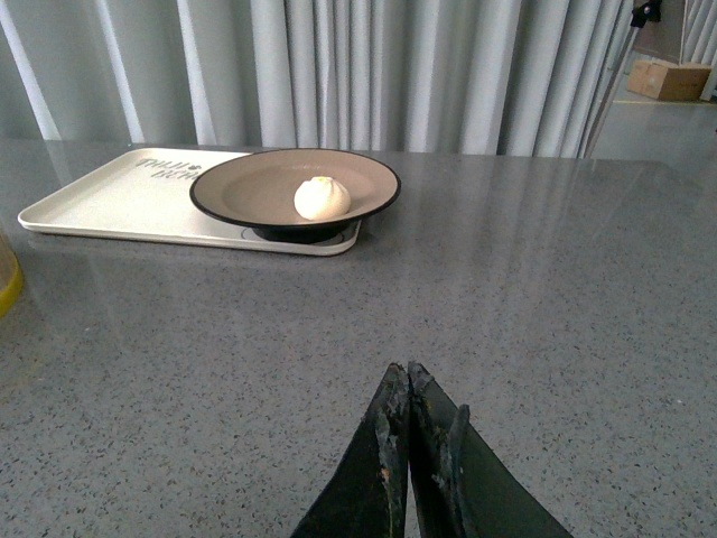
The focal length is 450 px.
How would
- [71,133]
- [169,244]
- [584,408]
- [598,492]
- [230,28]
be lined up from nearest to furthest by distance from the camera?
1. [598,492]
2. [584,408]
3. [169,244]
4. [230,28]
5. [71,133]

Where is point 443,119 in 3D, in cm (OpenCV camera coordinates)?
(14.0, -26.0, 74.5)

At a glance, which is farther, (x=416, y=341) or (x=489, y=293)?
(x=489, y=293)

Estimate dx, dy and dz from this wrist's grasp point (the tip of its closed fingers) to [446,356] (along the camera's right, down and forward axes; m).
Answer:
(0.057, 0.039, 0.231)

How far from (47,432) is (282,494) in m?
0.153

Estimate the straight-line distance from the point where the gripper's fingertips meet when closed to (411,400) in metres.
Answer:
0.017

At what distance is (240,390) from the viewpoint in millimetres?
299

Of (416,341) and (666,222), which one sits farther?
(666,222)

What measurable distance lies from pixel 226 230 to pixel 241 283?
0.350 ft

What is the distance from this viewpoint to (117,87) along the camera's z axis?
2.427ft

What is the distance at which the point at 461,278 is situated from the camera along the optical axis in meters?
0.424

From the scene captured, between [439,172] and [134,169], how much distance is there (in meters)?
0.454

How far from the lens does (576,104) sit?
2.313ft

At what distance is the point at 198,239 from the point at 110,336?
146mm

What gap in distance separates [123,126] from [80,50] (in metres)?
0.126

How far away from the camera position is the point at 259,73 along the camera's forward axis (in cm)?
70.1

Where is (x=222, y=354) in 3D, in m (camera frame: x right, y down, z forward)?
(-0.100, 0.059, 0.327)

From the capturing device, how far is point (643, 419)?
285 mm

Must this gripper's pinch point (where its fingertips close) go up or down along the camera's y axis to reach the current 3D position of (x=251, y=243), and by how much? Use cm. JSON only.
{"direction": "up", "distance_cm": 5.4}

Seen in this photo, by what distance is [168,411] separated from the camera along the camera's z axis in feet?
0.928

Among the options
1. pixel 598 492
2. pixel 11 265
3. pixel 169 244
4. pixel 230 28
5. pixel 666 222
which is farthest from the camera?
pixel 230 28

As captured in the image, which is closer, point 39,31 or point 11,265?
point 11,265

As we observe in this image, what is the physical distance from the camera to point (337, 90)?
70.5 cm

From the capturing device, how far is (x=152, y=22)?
67.6 centimetres

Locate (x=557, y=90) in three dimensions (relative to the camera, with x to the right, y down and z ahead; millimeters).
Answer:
(311, -290, 695)

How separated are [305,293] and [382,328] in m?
0.081

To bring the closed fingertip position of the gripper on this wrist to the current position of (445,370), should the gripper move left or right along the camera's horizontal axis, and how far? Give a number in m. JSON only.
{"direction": "right", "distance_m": 0.054}
